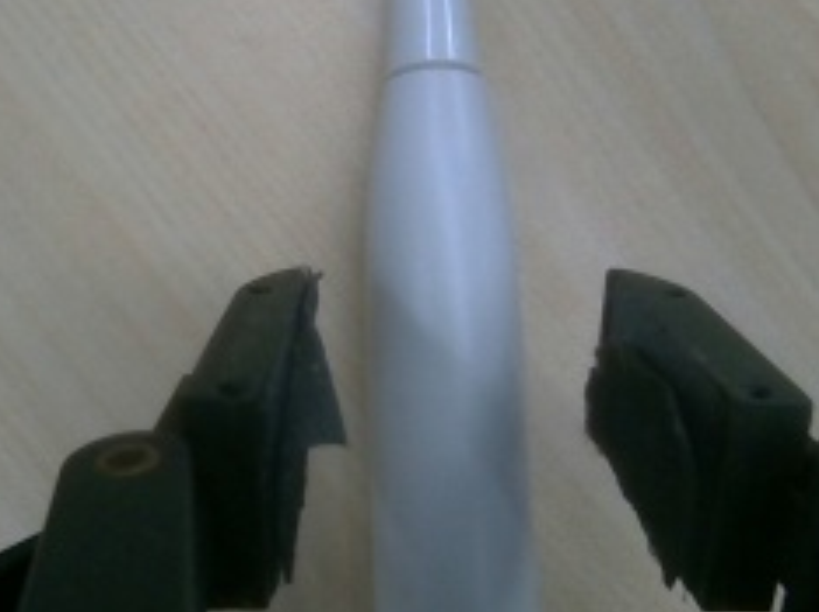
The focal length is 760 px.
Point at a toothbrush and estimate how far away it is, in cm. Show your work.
Position in the image: (453, 529)
Edges: (371, 280), (511, 274)
Apparent size = sqrt((511 - 371)**2 + (280 - 274)**2) = 140 px
Physical size ~ 2.2 cm
Distance from the camera = focal length * physical size / apparent size = 760 * 2.2 / 140 = 11.9 cm
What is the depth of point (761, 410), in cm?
6.9
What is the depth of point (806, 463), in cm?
6.8
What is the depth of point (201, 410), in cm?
6.9
